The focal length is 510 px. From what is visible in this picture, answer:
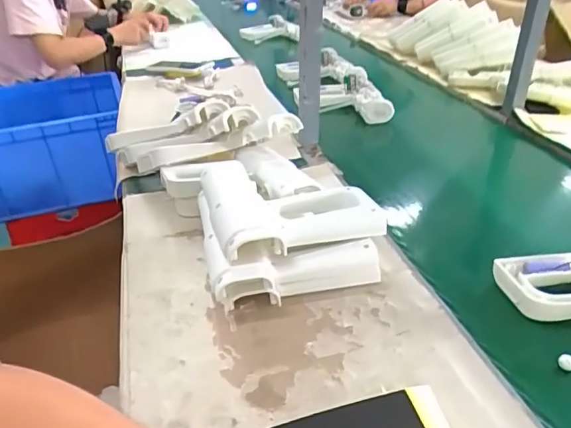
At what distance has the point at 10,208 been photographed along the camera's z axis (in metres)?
1.27

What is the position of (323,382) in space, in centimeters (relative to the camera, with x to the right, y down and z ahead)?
(3.5, 15.8, 47.7)

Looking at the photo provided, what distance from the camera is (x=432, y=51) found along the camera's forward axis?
1.32m

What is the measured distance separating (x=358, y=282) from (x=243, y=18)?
222.8 centimetres

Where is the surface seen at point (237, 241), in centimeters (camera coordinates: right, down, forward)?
(-4.9, 2.8, 52.6)

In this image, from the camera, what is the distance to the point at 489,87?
3.714 ft

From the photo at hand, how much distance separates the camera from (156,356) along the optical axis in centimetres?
51.6

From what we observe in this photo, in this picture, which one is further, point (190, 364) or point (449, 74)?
point (449, 74)

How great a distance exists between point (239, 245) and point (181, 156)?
282 mm

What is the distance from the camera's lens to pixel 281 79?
1.31 meters

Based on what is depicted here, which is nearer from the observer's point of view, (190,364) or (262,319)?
(190,364)

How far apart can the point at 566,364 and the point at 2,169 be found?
49.13 inches

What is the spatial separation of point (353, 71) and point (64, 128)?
0.70 metres

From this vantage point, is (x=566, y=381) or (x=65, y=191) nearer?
(x=566, y=381)

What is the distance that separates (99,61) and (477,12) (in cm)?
113.0

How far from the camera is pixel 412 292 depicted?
56.8cm

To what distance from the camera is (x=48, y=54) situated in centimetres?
148.7

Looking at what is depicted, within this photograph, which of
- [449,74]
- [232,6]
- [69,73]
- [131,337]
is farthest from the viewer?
[232,6]

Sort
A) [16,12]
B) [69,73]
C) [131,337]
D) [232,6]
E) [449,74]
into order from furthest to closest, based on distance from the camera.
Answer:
[232,6]
[69,73]
[16,12]
[449,74]
[131,337]

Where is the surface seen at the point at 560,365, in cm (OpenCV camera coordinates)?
(26.5, 14.6, 49.1)

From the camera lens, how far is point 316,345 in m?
0.51

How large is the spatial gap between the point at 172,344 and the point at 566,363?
0.39 metres

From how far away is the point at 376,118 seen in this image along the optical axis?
1044mm
